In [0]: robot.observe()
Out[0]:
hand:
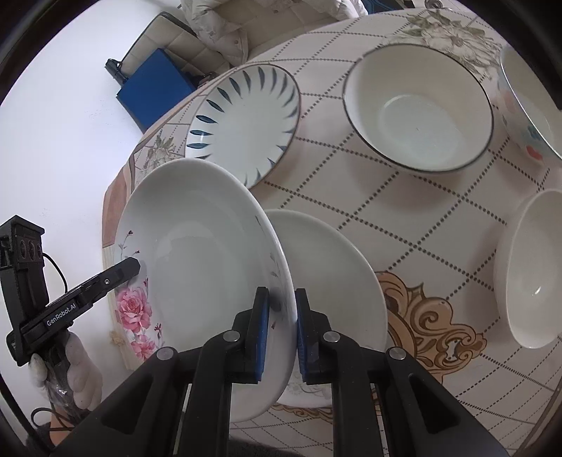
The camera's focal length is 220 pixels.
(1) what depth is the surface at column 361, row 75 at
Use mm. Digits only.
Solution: 130
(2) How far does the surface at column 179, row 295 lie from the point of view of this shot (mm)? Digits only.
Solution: 167
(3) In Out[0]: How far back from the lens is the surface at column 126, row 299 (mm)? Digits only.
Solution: 166
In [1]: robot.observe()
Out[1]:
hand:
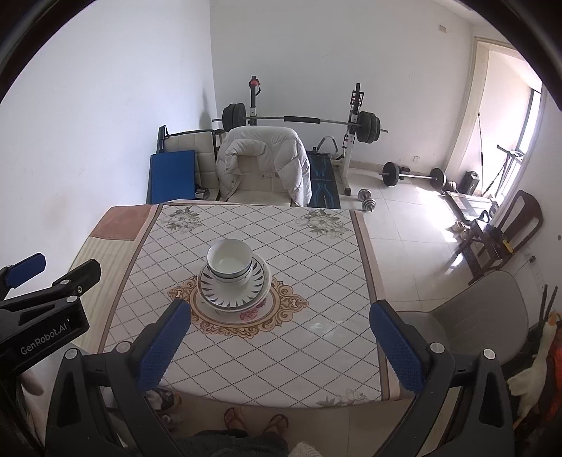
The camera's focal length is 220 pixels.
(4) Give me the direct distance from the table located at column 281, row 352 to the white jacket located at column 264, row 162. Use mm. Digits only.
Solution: 1038
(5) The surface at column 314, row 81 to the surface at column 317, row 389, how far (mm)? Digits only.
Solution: 2318
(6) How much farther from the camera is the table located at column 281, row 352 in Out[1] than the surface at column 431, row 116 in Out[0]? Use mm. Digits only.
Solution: 328
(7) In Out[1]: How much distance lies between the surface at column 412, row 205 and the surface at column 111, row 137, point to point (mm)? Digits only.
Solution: 2561
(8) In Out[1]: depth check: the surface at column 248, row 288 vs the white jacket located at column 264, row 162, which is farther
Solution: white jacket located at column 264, row 162
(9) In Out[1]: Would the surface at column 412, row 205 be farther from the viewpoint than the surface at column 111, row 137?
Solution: Yes.
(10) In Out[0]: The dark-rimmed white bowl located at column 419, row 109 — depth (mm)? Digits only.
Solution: 144
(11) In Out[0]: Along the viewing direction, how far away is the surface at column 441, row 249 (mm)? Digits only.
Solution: 146
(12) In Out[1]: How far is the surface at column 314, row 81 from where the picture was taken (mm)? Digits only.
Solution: 1711
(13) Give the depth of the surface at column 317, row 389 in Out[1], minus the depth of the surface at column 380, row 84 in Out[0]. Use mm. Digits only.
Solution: 252
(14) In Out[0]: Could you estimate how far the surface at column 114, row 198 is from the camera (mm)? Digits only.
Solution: 529
